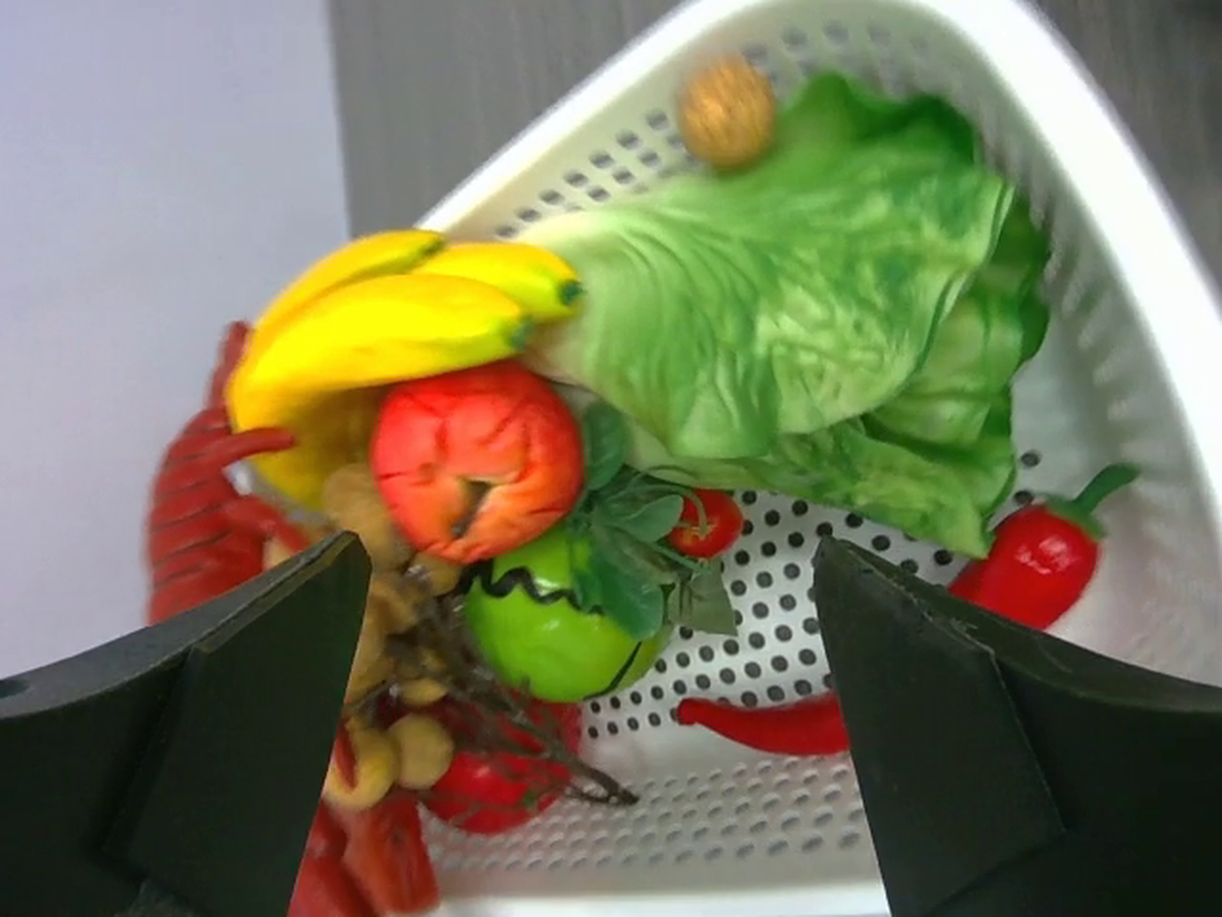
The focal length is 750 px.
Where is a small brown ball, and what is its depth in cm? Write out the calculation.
Position in the image: (728, 104)
Edge pixels: (705, 69), (751, 162)
Span in pixels = √((751 - 705)² + (162 - 69)²) = 104 px
True span ≈ 2.8 cm
Depth = focal length · true span / span in pixels = 750 · 2.8 / 104 = 20.2 cm
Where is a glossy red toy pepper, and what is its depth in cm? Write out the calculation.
Position in the image: (1037, 572)
Edge pixels: (1019, 511), (1092, 571)
Span in pixels = √((1092 - 1019)² + (571 - 511)²) = 94 px
True span ≈ 2.5 cm
Depth = focal length · true span / span in pixels = 750 · 2.5 / 94 = 19.9 cm
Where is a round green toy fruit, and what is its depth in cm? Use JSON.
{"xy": [566, 654], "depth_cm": 25.3}
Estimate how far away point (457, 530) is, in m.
0.224
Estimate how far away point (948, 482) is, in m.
0.181
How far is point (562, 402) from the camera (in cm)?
23.9
